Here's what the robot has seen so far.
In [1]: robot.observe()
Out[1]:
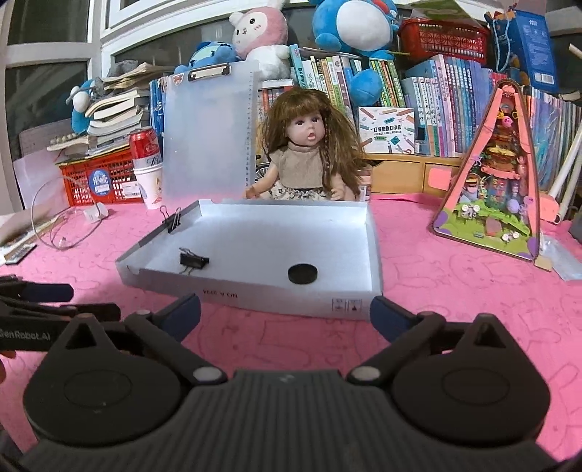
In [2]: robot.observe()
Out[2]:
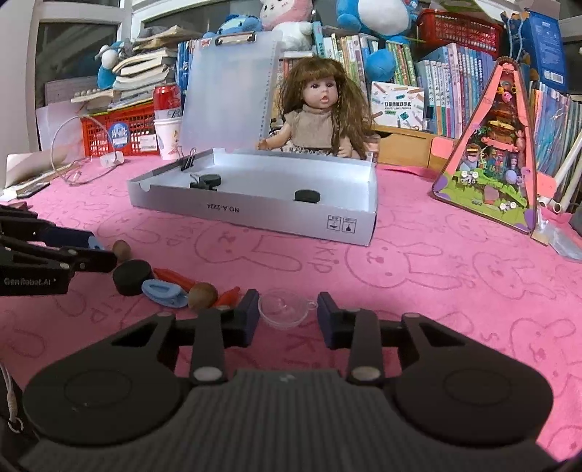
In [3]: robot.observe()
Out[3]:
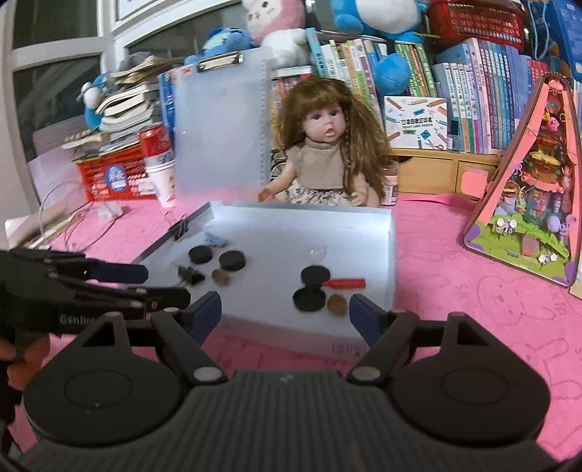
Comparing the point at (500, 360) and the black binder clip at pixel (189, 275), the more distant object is the black binder clip at pixel (189, 275).
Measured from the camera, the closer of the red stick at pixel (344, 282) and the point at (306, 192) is the red stick at pixel (344, 282).
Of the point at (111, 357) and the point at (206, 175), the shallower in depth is the point at (111, 357).
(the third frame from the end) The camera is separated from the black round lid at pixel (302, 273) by 30.6 centimetres.
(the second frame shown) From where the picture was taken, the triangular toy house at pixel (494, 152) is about 30.9 centimetres away.
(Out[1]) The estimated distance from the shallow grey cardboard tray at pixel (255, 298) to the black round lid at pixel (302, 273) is 7.5 centimetres.
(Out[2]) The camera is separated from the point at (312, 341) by 15.4 centimetres.
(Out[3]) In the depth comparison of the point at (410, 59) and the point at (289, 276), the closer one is the point at (289, 276).
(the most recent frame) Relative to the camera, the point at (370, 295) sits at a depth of 27.1 centimetres.
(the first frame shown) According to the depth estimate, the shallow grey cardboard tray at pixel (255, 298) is 25.1 centimetres from the camera.
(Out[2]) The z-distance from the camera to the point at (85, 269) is 16.6 centimetres.
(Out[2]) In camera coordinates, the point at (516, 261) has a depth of 23.0 centimetres.
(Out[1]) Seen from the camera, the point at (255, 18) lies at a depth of 51.5 centimetres.
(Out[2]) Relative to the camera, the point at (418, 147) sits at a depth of 52.1 centimetres.
